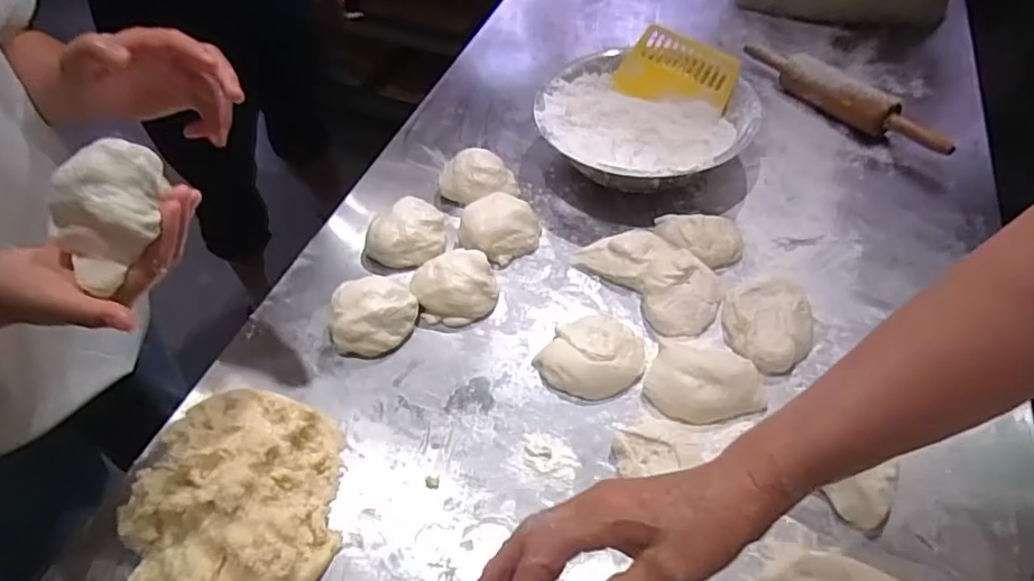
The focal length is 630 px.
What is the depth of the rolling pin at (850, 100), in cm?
91.2
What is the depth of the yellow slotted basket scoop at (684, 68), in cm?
89.6
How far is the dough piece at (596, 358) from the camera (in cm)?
65.8
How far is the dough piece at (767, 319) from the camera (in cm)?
67.3
